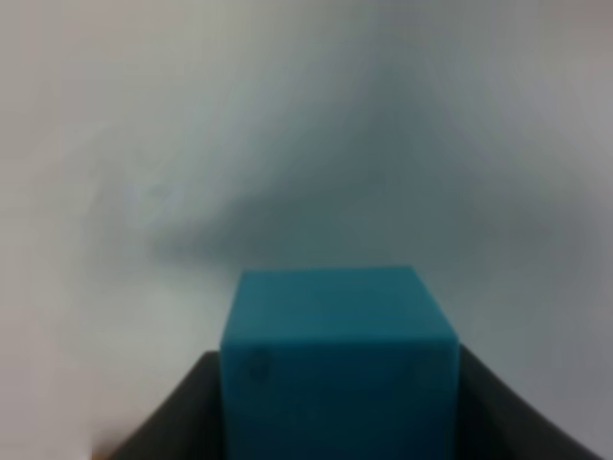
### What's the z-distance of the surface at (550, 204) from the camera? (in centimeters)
18.4 cm from the camera.

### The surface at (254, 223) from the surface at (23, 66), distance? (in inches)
It comes to 3.2 in.

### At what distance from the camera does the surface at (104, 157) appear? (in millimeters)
I'd estimate 178 mm.

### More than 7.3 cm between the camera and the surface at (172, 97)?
yes

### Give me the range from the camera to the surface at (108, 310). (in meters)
I'd say 0.188 m.

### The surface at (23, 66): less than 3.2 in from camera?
no

